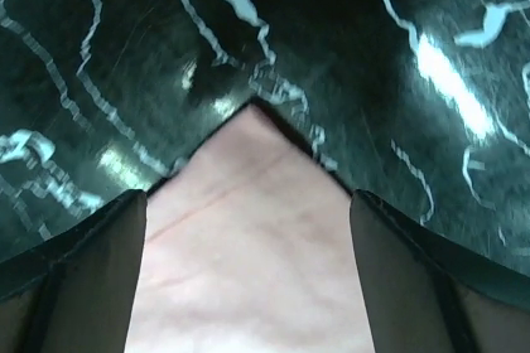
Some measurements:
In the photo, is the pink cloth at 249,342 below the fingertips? yes
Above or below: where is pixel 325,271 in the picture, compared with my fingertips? below
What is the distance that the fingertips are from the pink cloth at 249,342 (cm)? 10.9 centimetres
